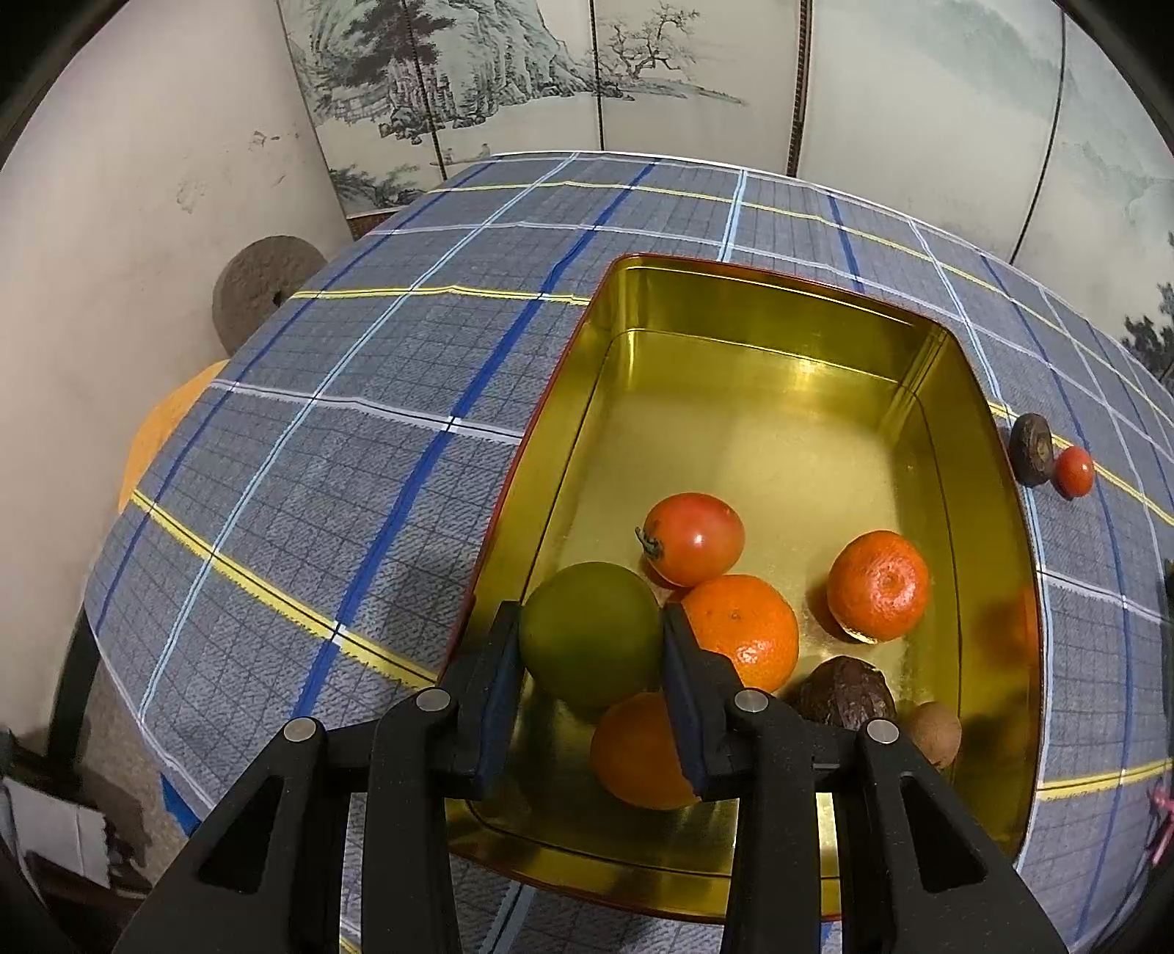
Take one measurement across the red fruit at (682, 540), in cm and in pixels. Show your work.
Physical span ≈ 3.2 cm
Opposite edges: (647, 557), (737, 516)
Span in pixels = √((737 - 647)² + (557 - 516)²) = 99 px
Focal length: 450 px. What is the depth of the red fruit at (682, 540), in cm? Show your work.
Depth = focal length × physical span / span in pixels = 450 × 3.2 / 99 = 14.5 cm
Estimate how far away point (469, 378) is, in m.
0.22
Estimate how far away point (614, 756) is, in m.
0.10
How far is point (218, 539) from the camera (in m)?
0.18
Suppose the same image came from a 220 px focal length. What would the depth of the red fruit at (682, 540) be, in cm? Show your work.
Depth = focal length × physical span / span in pixels = 220 × 3.2 / 99 = 7.1 cm
